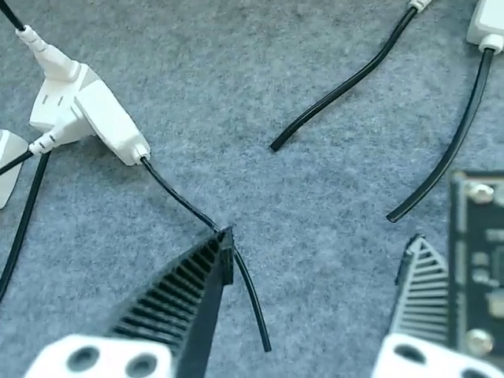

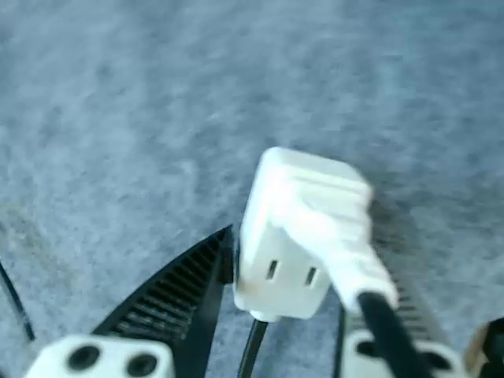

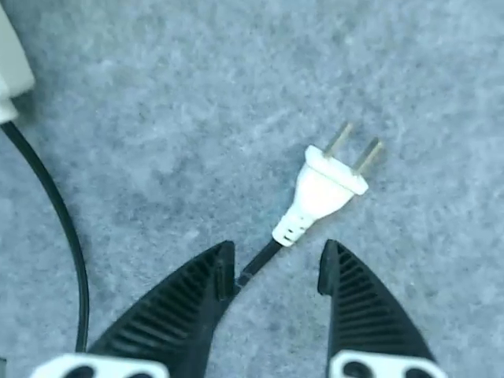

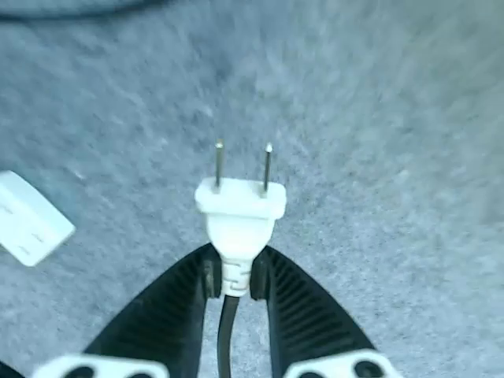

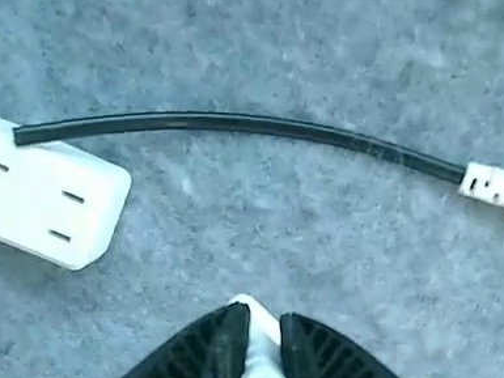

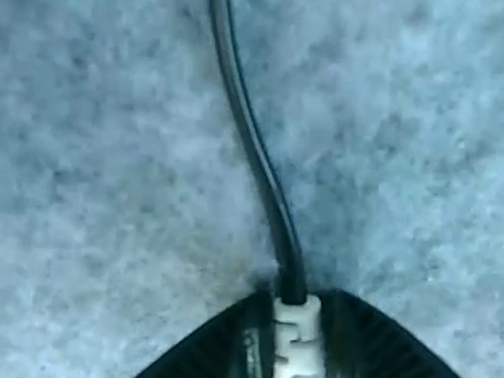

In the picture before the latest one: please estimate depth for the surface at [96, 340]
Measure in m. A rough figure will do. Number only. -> 0.19
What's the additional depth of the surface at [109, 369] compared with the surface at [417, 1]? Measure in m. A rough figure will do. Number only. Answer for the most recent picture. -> 0.04
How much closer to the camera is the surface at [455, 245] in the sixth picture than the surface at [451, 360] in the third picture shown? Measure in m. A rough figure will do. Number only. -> 0.05
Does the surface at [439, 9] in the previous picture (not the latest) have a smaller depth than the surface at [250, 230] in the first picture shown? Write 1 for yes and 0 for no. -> 1
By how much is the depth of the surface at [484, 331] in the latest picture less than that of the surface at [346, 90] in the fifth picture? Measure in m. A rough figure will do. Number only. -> 0.06
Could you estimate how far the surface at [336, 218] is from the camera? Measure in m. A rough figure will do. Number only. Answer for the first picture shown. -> 0.20
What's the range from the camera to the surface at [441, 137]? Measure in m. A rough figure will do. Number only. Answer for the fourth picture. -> 0.20
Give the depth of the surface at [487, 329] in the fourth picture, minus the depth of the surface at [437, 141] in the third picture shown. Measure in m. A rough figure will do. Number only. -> 0.13
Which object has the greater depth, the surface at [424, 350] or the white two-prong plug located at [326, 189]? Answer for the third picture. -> white two-prong plug located at [326, 189]
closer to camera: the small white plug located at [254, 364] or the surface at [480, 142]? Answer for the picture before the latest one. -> small white plug located at [254, 364]
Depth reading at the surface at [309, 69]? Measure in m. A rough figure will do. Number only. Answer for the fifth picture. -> 0.17
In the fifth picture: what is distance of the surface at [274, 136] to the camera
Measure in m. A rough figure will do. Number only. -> 0.18
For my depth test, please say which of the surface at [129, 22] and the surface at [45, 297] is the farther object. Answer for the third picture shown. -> surface at [45, 297]
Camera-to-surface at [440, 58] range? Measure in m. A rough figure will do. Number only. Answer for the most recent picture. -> 0.09
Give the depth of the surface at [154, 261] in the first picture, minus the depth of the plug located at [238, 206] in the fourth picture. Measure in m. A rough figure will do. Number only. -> 0.09
